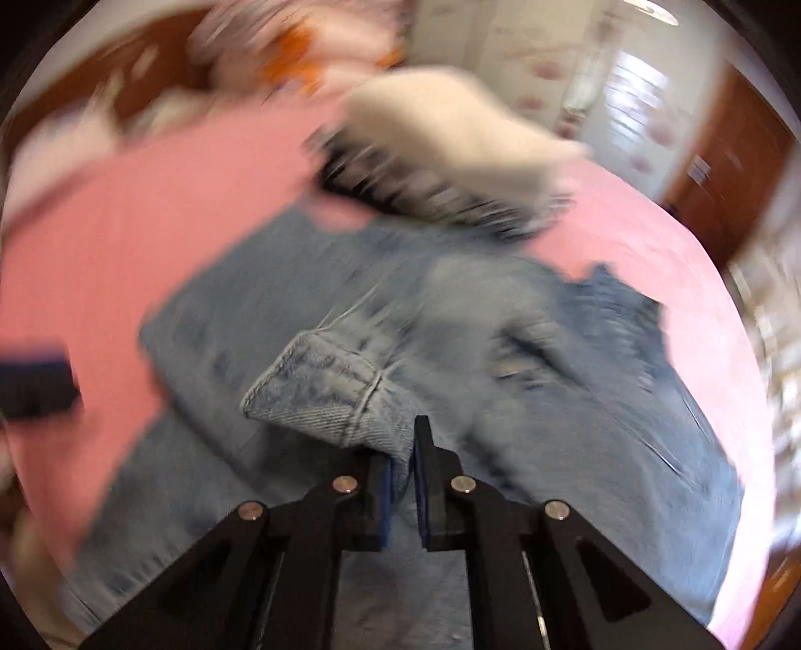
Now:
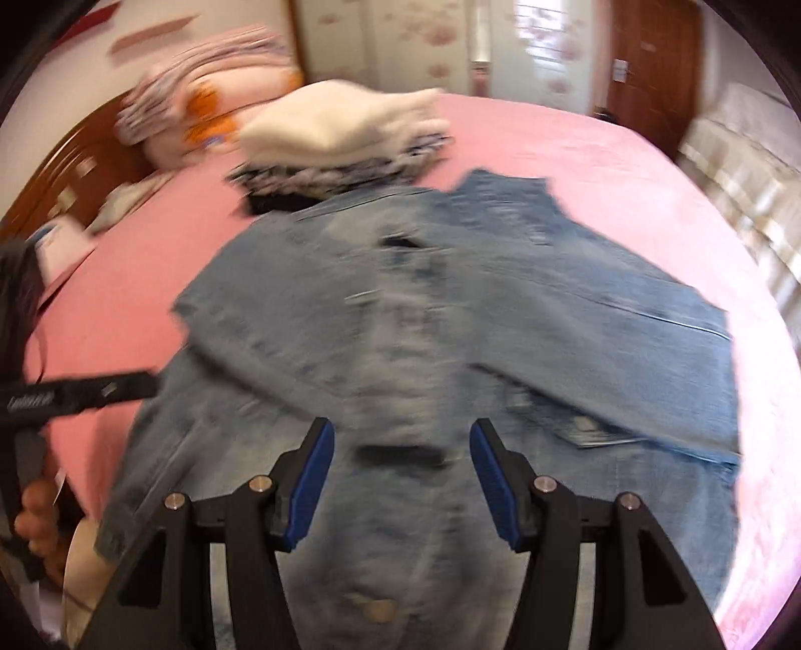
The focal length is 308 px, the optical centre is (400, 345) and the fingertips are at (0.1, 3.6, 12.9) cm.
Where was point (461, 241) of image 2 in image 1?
[590, 368]
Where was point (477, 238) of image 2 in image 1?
[601, 367]
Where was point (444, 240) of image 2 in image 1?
[579, 363]
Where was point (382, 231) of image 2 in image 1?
[506, 315]
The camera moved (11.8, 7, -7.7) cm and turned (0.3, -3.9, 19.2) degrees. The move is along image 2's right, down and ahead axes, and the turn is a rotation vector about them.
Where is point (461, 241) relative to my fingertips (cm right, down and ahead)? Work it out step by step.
Match in image 1: (590, 368)
Lens distortion: too large to triangulate
Estimated depth ≈ 31.0 cm
Right of the camera ≈ 6.5 cm
Down from the camera ≈ -11.1 cm
From the fingertips = (right, down, depth) - fingertips = (6.5, -11.1, 31.0) - (0.1, 3.6, 12.9) = (6.4, -14.7, 18.1) cm
If I closed now, would that point be between the fingertips? no
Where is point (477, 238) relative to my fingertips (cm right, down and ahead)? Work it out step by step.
Match in image 1: (601, 367)
Lens distortion: too large to triangulate
Estimated depth ≈ 31.1 cm
Right of the camera ≈ 8.3 cm
Down from the camera ≈ -11.6 cm
From the fingertips = (right, down, depth) - fingertips = (8.3, -11.6, 31.1) - (0.1, 3.6, 12.9) = (8.2, -15.2, 18.2) cm
If I closed now, would that point be between the fingertips? no
